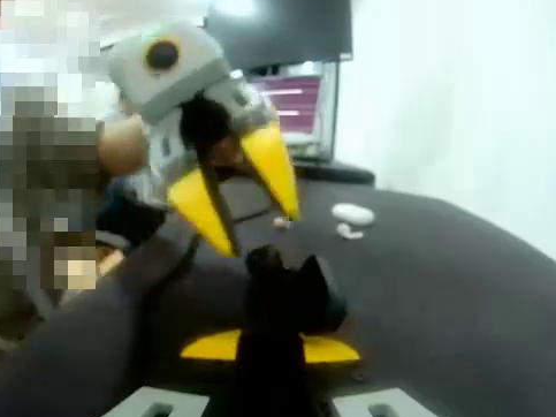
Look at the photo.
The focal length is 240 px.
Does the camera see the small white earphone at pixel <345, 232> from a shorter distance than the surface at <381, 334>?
No.
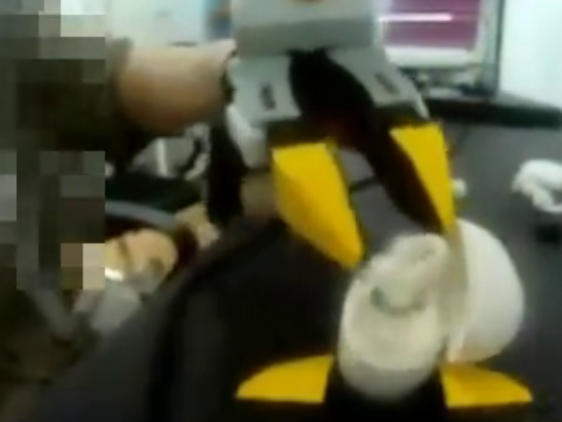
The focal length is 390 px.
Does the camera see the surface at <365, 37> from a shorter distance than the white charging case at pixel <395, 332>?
No.
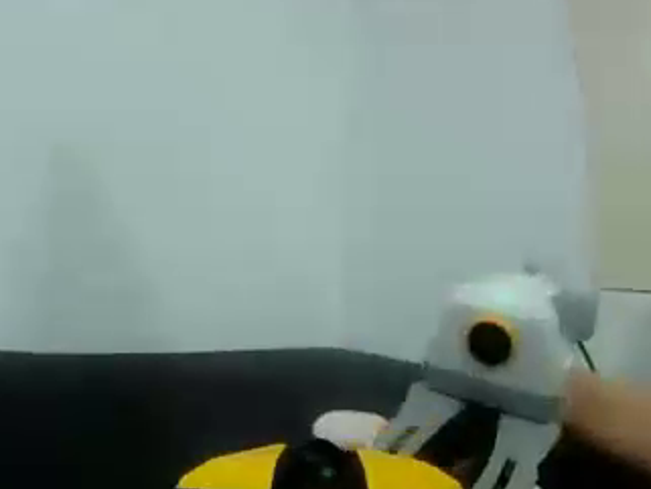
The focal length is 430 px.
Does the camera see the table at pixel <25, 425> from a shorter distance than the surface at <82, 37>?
Yes.
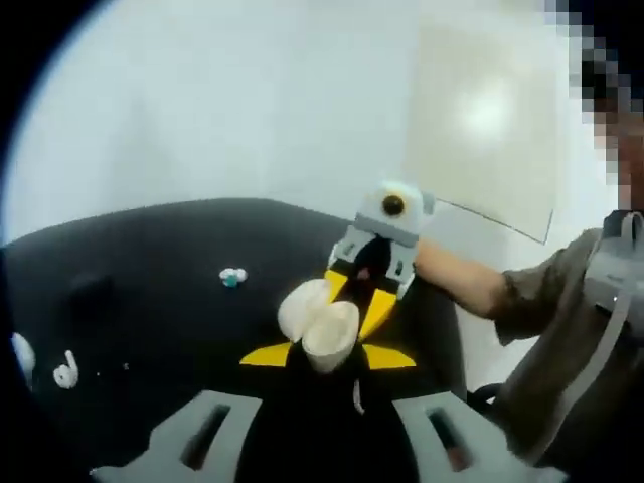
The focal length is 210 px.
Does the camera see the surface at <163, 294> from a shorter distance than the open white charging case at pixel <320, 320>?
No.
